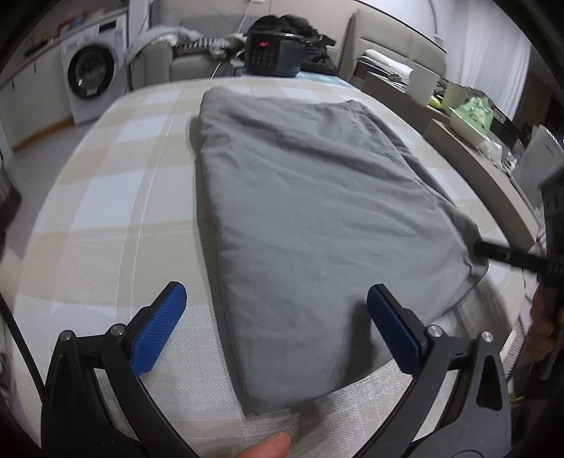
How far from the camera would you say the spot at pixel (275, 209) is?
16.9 centimeters
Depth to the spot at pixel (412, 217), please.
18.2 centimeters
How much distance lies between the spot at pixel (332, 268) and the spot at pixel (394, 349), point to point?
7.5 centimeters
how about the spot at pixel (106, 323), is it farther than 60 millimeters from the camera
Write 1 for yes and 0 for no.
1
